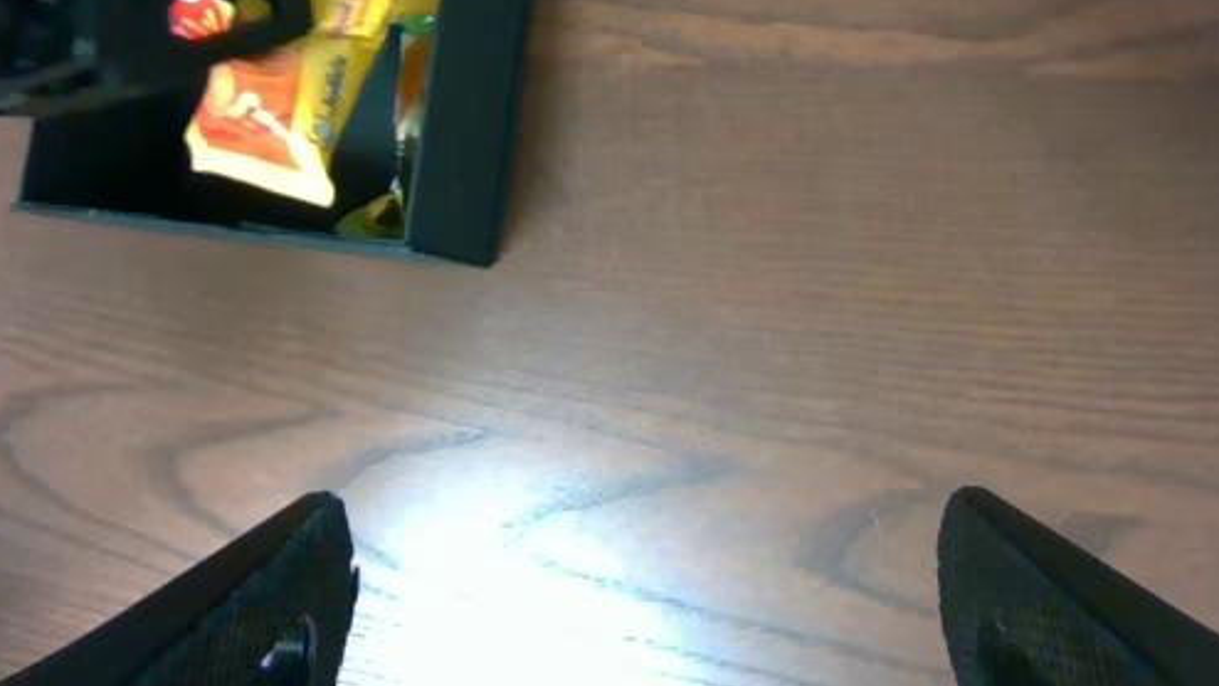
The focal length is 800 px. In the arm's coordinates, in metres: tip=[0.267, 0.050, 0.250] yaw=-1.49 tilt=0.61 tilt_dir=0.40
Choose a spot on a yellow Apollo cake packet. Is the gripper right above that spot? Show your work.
Yellow Apollo cake packet: at (272, 114)
Going straight down, the gripper lands at: (766, 425)
Error right in the picture ≈ -0.160 m
Error up in the picture ≈ 0.109 m
Picture right, in the arm's axes = (cos(yaw), sin(yaw)) = (cos(-1.49), sin(-1.49)) = (0.081, -0.997)
Picture up, in the arm's axes = (-sin(yaw), cos(yaw)) = (0.997, 0.081)
Move = error right × picture right + error up × picture up = -0.160 × (0.081, -0.997) + 0.109 × (0.997, 0.081) = (0.096, 0.168) m
New position = tip + move = (0.267, 0.050) + (0.096, 0.168) = (0.363, 0.218) m
Distance to move = √(0.096² + 0.168²) = 0.193 m
Lined up (within 0.02 m)? 0.193 ≥ 0.02, so no
